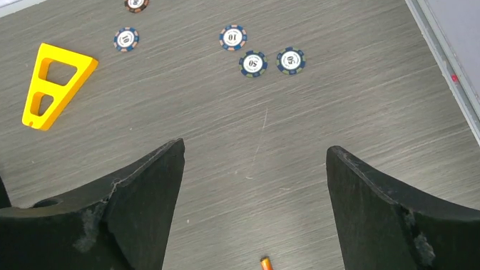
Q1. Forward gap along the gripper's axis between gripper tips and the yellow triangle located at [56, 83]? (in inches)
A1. 9.9 inches

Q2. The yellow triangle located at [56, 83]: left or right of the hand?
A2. left

